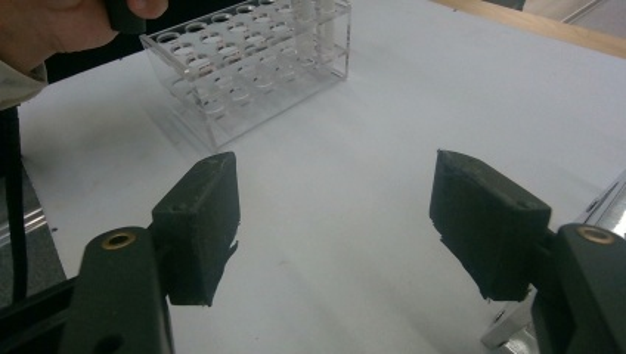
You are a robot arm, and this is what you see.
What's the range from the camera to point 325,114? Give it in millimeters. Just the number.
288
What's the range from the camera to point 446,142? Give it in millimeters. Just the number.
258
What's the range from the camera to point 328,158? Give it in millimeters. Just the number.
253
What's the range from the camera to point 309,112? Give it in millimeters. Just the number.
290
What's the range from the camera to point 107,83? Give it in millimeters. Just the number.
340
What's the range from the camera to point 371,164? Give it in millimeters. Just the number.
246
